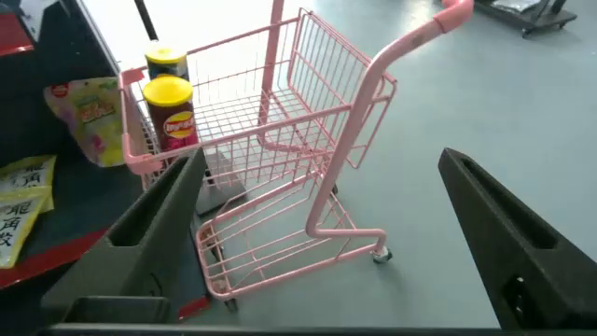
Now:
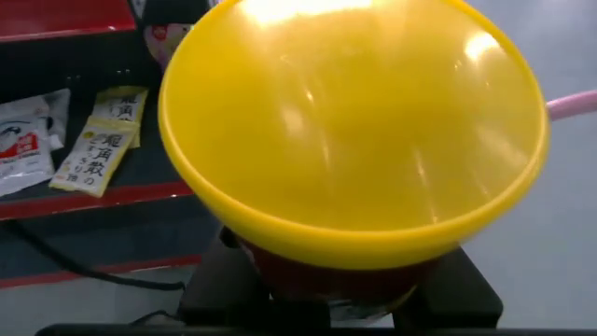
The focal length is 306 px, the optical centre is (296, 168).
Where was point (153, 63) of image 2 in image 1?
[57, 121]
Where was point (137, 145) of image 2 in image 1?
[51, 207]
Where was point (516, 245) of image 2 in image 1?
[441, 218]
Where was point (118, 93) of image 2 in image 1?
[20, 165]
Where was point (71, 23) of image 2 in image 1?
out of view
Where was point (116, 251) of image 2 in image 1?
out of view
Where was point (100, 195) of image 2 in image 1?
[10, 266]
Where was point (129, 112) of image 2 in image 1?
[36, 179]
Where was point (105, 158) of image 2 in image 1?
[13, 227]
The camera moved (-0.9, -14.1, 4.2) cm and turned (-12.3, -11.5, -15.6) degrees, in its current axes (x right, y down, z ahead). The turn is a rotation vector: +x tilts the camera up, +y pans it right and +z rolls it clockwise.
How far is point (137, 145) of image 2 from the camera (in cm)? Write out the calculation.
Same point in image 1: (51, 207)
Lens distortion: small
With the camera's turn undone = (51, 207) rotated by (12.3, 11.5, 15.6) degrees = (142, 88)
Parallax in y = 88 - 145 = -57 px
Pixels from centre = 88 - 168 = -80 px
Depth = (focal length * move down - pixels from centre * move ahead) / parallax = (306 * (-14.1) - (-80) * 4.2) / (-57) = (-4314.6 - (-336)) / (-57) = -3978.6 / (-57) = 69.8 cm
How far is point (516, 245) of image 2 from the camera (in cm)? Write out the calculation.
Same point in image 1: (441, 218)
Lens distortion: small
With the camera's turn undone = (441, 218) rotated by (12.3, 11.5, 15.6) degrees = (507, 204)
Parallax in y = 204 - 245 = -41 px
Pixels from centre = 204 - 168 = 36 px
Depth = (focal length * move down - pixels from centre * move ahead) / parallax = (306 * (-14.1) - 36 * 4.2) / (-41) = (-4314.6 - 151.2) / (-41) = -4465.8 / (-41) = 108.9 cm
